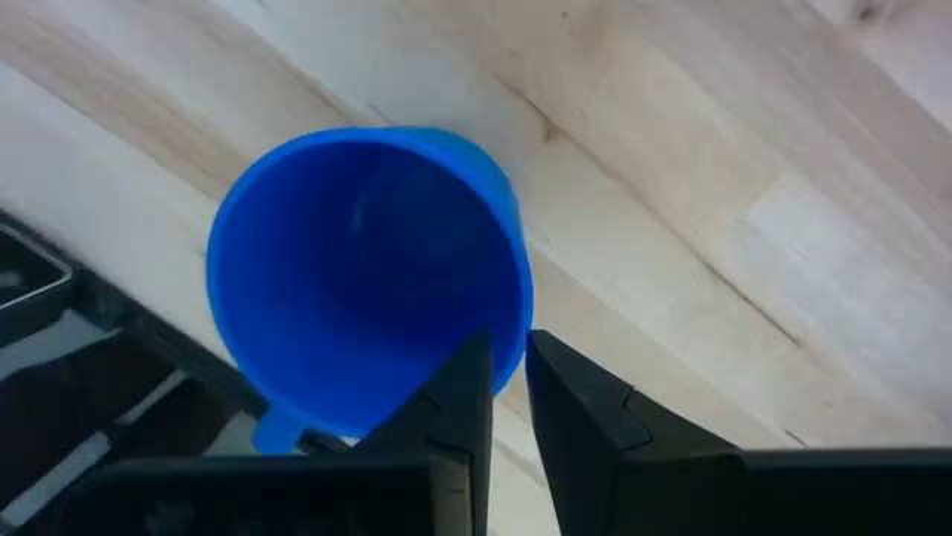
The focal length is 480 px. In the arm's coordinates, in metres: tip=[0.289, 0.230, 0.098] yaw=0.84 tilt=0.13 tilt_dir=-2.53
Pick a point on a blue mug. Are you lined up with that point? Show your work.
Blue mug: at (368, 261)
Going straight down, the gripper lands at: (529, 237)
Gap right in the picture ≈ -0.066 m
Gap up in the picture ≈ -0.008 m
Picture right, in the arm's axes = (cos(yaw), sin(yaw)) = (cos(0.84), sin(0.84)) = (0.667, 0.745)
Picture up, in the arm's axes = (-sin(yaw), cos(yaw)) = (-0.745, 0.667)
Move = gap right · picture right + gap up · picture up = -0.066 · (0.667, 0.745) + (-0.008) · (-0.745, 0.667) = (-0.038, -0.055) m
New position = tip + move = (0.289, 0.230) + (-0.038, -0.055) = (0.251, 0.175) m
Length of the move = √((-0.038)² + (-0.055)²) = 0.067 m
Lined up (within 0.02 m)? 0.067 ≥ 0.02, so no
